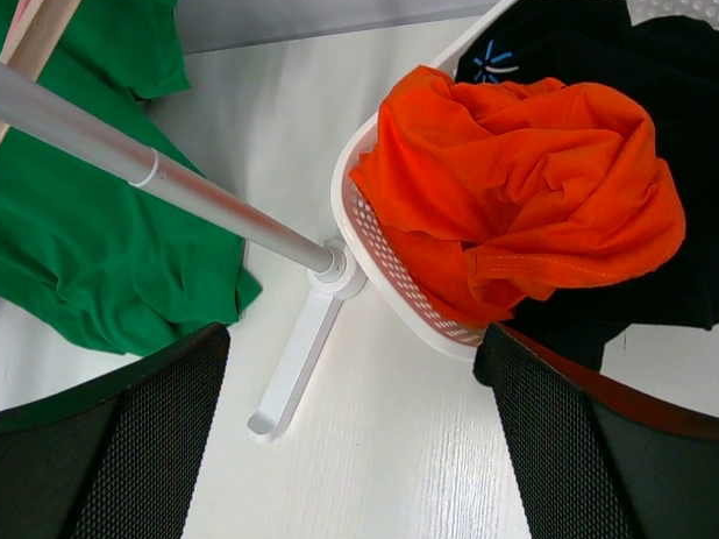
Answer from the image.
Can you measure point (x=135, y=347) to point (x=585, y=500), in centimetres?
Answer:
~54.5 centimeters.
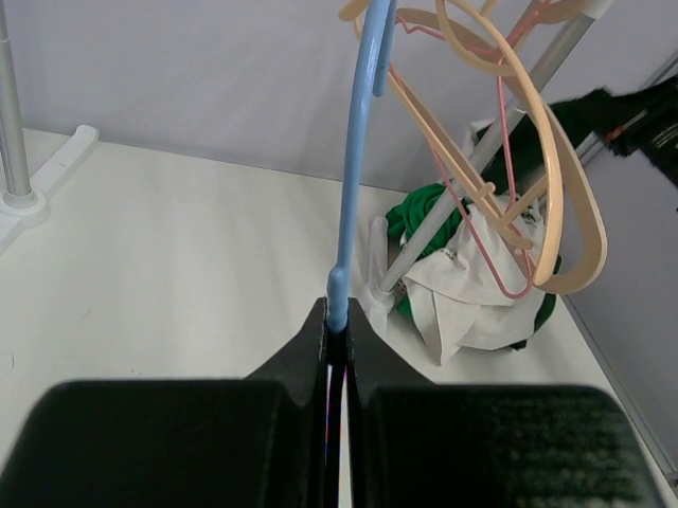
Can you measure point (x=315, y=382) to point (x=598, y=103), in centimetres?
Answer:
~63.1 centimeters.
